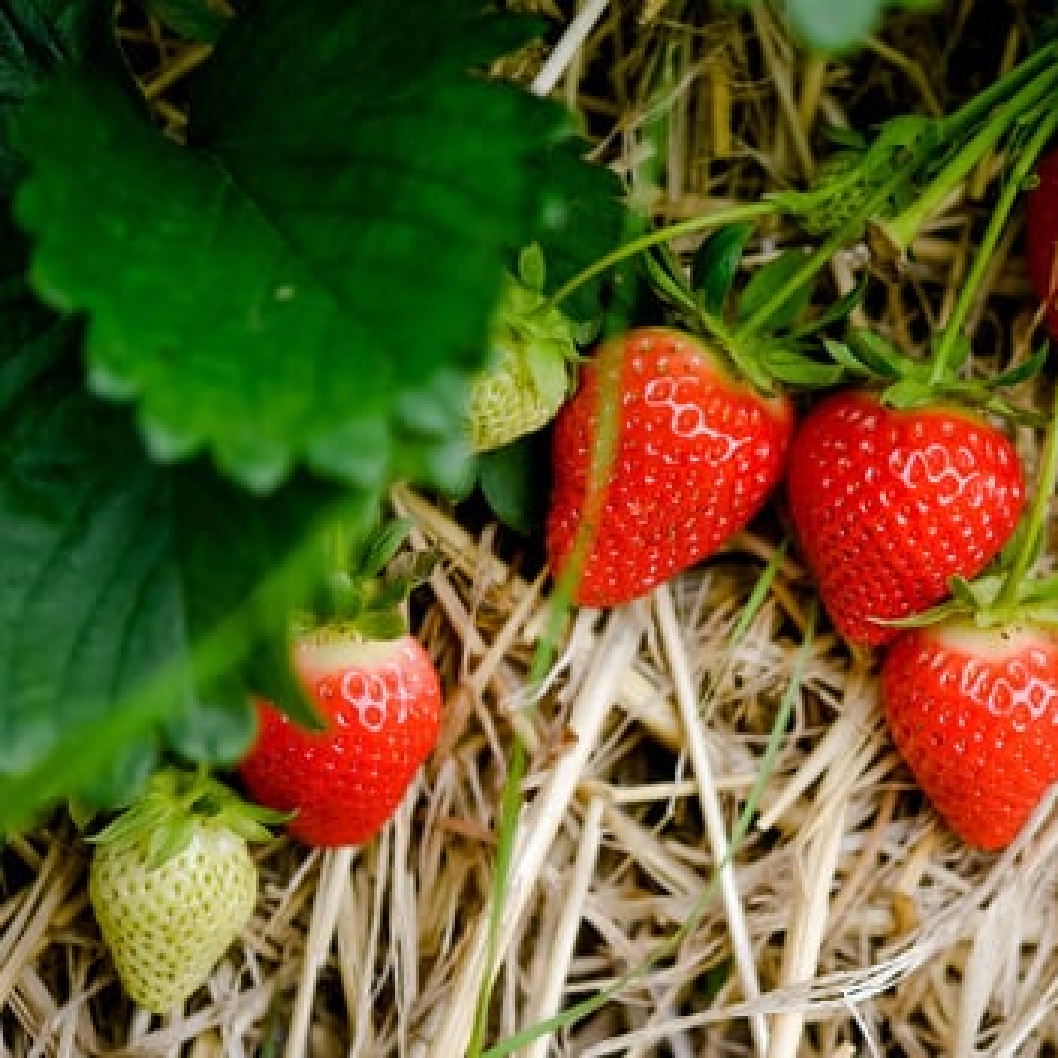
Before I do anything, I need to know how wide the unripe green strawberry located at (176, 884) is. ~2.4 cm
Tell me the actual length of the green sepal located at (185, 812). ~2.8 cm
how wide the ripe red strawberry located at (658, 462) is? ~3.2 cm
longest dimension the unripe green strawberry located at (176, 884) ~3.4 cm
